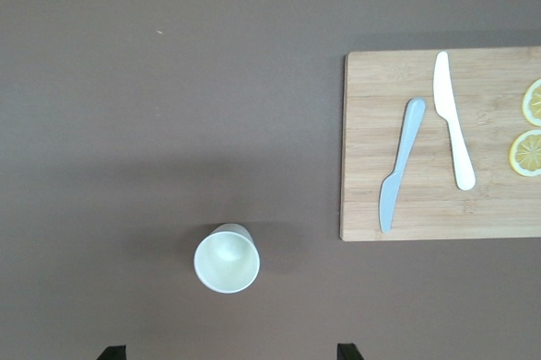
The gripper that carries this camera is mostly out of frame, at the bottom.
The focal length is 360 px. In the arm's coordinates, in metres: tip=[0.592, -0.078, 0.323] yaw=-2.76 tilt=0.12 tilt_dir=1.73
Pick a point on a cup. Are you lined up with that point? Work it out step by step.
Cup: at (226, 256)
Spot straight below the gripper: (251, 208)
Gap right in the picture ~ -0.035 m
Gap up in the picture ~ -0.063 m
Picture right, in the arm's axes = (cos(yaw), sin(yaw)) = (cos(-2.76), sin(-2.76)) = (-0.928, -0.372)
Picture up, in the arm's axes = (-sin(yaw), cos(yaw)) = (0.372, -0.928)
Move = gap right * picture right + gap up * picture up = -0.035 * (-0.928, -0.372) + (-0.063) * (0.372, -0.928) = (0.009, 0.071) m
New position = tip + move = (0.592, -0.078) + (0.009, 0.071) = (0.601, -0.007) m
Distance to move = sqrt(0.009**2 + 0.071**2) = 0.072 m
Lined up (within 0.02 m)? 0.072 >= 0.02, so no
